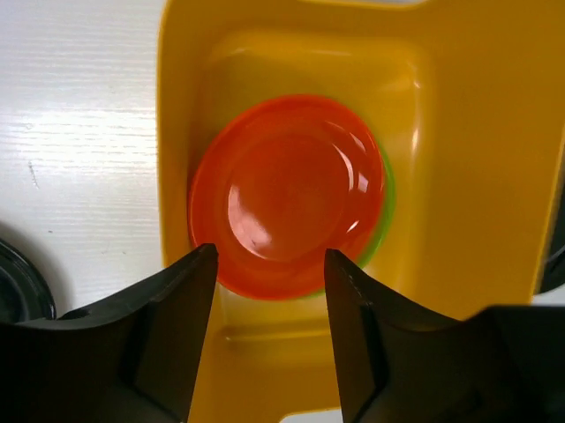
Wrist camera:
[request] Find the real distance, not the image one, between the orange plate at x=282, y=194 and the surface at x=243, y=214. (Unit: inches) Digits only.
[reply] 1.3
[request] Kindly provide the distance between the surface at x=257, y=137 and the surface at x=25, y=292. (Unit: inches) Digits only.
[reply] 8.3
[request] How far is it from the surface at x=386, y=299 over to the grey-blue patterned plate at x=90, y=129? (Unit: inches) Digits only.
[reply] can't see any grey-blue patterned plate
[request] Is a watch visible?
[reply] no
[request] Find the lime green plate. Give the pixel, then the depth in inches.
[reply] x=385, y=208, 11.5 inches
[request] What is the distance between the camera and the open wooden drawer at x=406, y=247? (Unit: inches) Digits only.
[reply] not visible
